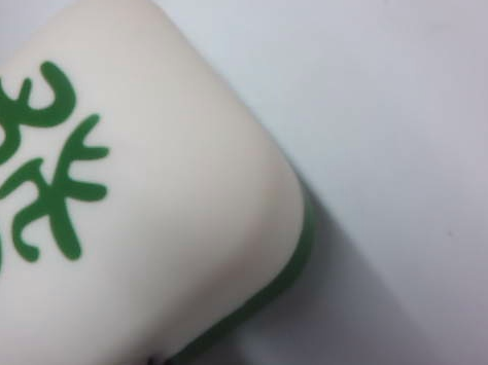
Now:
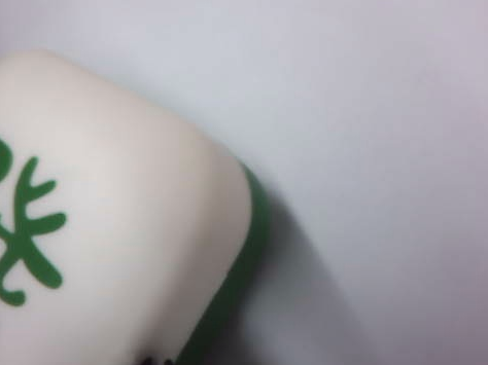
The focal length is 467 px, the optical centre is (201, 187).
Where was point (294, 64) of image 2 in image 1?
out of view
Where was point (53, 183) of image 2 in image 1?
moved
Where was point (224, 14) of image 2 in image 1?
out of view
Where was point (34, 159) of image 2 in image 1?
moved
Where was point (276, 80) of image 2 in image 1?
out of view
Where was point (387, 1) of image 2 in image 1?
out of view
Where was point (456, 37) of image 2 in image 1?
out of view
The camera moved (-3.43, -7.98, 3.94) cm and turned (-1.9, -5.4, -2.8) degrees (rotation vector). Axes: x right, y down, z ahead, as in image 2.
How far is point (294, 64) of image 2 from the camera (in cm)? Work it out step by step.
Same point in image 1: out of view, so can't triangulate
Depth ~ 15.4 cm
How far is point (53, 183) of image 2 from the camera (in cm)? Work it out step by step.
Same point in image 1: it moved, so can't triangulate
Depth ~ 10.0 cm
